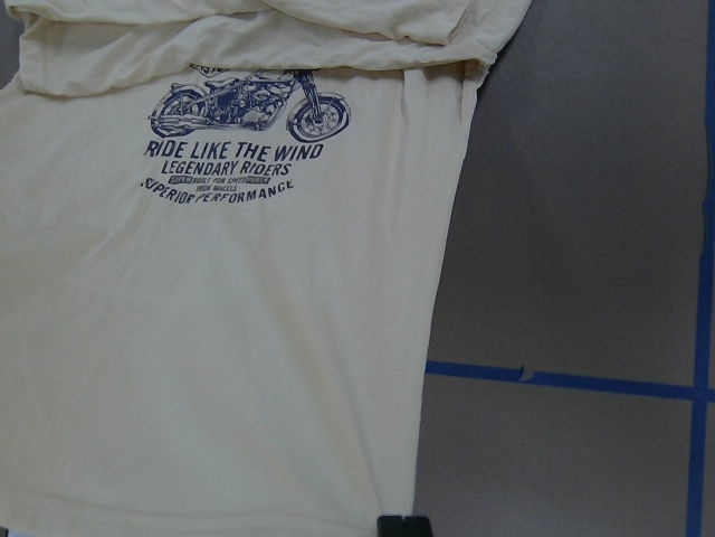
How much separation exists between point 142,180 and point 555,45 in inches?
13.79

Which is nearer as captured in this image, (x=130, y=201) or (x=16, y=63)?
(x=130, y=201)

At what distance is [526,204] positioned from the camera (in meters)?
0.405

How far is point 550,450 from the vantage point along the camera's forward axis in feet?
1.269

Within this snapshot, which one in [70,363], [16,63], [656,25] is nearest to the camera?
[70,363]

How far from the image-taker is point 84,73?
18.06 inches

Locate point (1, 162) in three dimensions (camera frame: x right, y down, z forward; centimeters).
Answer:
(-30.5, -8.9, 44.0)

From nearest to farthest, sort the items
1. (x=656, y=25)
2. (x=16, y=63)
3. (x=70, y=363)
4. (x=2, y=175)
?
(x=70, y=363) < (x=656, y=25) < (x=2, y=175) < (x=16, y=63)

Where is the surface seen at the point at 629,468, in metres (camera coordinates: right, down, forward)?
(0.199, 0.148, 0.378)

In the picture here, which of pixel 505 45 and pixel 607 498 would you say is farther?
pixel 505 45

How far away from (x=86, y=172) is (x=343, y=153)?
213mm

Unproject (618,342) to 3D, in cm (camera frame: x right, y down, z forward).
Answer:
(19.4, 5.7, 38.7)

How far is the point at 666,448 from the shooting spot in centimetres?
37.6

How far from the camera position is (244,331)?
0.364m

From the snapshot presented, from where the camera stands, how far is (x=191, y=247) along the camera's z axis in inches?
15.38

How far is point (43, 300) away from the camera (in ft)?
1.278

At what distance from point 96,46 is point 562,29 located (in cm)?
40.0

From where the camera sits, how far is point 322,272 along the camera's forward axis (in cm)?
37.2

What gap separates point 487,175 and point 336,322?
0.559ft

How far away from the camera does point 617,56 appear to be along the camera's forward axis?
0.406 meters

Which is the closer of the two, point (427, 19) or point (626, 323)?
point (626, 323)

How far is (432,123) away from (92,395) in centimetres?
32.6

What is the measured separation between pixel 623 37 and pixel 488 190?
16.1 cm
